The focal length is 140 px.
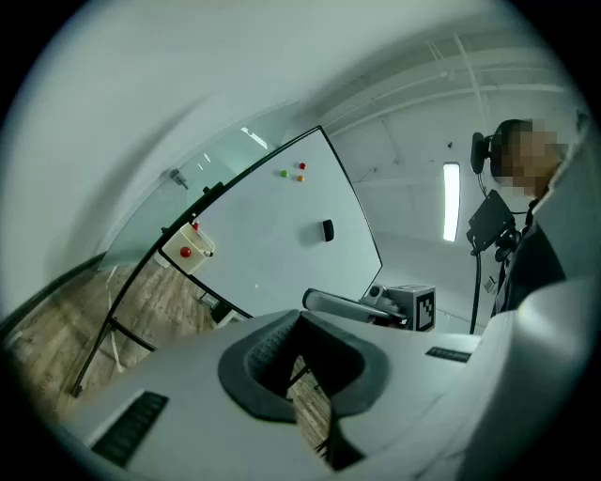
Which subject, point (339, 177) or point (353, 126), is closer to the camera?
point (339, 177)

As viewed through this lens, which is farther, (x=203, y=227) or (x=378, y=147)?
(x=378, y=147)

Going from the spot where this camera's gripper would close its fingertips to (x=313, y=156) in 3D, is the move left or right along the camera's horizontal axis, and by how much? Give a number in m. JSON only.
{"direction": "right", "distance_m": 0.049}

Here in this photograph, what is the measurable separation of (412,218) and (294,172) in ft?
9.399

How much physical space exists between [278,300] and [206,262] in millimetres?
333

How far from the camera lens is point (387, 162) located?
78.83 inches

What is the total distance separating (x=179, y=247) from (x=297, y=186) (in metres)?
0.433

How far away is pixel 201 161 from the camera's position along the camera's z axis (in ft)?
2.465

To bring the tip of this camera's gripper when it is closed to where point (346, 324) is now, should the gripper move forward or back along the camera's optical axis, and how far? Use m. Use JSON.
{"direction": "back", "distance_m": 0.030}

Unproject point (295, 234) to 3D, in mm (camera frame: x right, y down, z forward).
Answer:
(-15, -23, 560)

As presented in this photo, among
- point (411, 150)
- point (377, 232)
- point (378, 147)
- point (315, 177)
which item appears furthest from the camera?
point (377, 232)

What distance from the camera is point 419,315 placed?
134 mm

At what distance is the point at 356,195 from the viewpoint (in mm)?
692

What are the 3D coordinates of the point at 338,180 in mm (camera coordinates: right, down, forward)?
(182, -274, 613)

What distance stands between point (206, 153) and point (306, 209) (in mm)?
811

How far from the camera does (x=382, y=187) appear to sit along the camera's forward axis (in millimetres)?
2361

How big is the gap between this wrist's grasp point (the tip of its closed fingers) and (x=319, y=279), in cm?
59.3

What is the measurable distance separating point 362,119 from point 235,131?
1.996 metres

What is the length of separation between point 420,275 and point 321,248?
239.9cm

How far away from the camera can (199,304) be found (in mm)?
1455

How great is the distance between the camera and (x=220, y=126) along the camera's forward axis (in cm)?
67.6

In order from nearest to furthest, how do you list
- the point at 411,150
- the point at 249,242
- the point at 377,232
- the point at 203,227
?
1. the point at 203,227
2. the point at 249,242
3. the point at 411,150
4. the point at 377,232

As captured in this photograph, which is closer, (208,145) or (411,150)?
(208,145)

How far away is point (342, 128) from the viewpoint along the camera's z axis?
2017mm

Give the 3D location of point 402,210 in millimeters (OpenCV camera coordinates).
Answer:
(2010, -569, 2374)

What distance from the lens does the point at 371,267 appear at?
90.5 centimetres

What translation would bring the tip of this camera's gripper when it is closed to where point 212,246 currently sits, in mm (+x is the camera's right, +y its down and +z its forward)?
(-279, -33, 296)
